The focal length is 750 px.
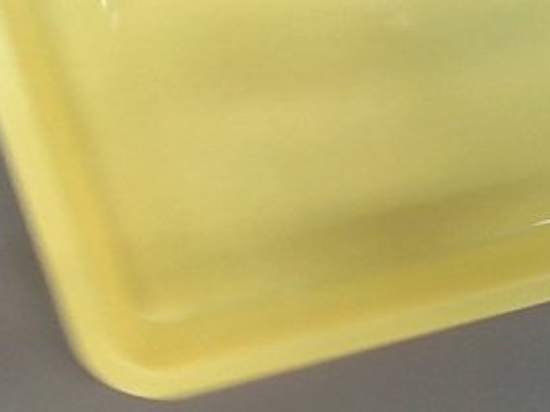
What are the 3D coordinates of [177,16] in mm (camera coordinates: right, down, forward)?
(-39, -75, 302)

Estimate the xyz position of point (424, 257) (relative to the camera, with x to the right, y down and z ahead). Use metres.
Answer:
(0.070, 0.024, 0.353)

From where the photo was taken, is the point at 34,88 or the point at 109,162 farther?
the point at 109,162

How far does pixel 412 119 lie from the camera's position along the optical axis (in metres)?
0.331

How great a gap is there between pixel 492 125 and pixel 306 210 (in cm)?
9.1

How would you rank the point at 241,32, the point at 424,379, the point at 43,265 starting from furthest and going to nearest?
the point at 424,379 > the point at 43,265 > the point at 241,32

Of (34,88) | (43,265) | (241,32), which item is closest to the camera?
(34,88)

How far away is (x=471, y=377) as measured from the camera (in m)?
0.379

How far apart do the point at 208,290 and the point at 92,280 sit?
0.192 feet

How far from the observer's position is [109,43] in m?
0.302

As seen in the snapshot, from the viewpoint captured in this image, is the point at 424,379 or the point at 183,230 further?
the point at 424,379

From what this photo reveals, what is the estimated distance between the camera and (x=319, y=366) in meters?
0.364

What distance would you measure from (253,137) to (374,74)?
5.7 centimetres

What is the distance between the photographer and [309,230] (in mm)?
340

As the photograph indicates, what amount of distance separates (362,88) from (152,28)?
9.1 centimetres

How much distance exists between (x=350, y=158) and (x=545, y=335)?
5.53 inches

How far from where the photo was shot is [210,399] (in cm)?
36.1

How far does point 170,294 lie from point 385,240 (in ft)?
0.334

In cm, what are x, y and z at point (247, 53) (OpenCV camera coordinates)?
(-1.1, -6.2, 31.1)

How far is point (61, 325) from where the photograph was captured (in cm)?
33.8

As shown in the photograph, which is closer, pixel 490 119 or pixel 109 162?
pixel 109 162

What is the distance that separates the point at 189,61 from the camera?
309mm

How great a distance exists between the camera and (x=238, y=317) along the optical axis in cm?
34.3
